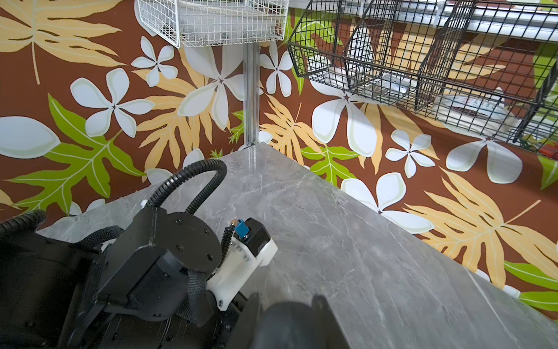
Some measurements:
Measured from the camera, the surface at (415, 162) is 0.491 metres away.
The surface at (153, 339) is at a depth of 0.204 metres.
From the lens, the surface at (391, 176) is about 0.540 metres away.
The range from the camera to the surface at (362, 300) is 0.403 metres.
